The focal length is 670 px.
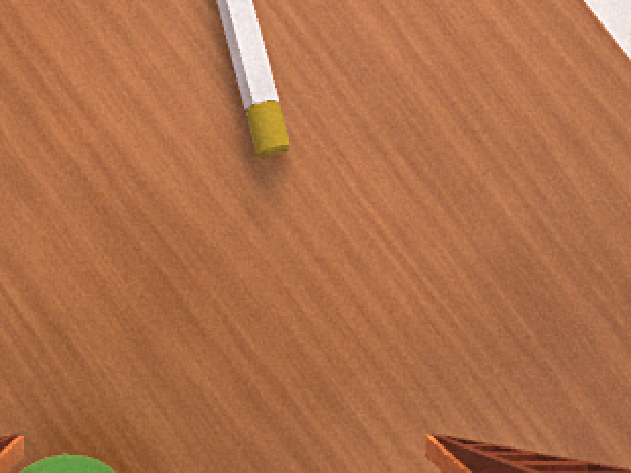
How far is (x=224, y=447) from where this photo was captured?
19.6cm

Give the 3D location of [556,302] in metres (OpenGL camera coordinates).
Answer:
(0.070, -0.020, -0.211)

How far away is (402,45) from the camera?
21.1 centimetres

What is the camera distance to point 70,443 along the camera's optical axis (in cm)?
19.1

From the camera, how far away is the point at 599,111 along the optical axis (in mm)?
217

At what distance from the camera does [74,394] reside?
192mm

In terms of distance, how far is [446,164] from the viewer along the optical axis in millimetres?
210

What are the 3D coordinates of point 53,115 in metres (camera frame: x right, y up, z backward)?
(-0.080, 0.037, -0.197)

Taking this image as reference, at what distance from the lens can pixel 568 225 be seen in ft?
0.70

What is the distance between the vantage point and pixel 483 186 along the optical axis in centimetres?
21.1

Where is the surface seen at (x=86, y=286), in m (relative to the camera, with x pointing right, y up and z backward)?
(-0.069, -0.015, -0.194)

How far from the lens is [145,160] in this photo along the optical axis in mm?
199
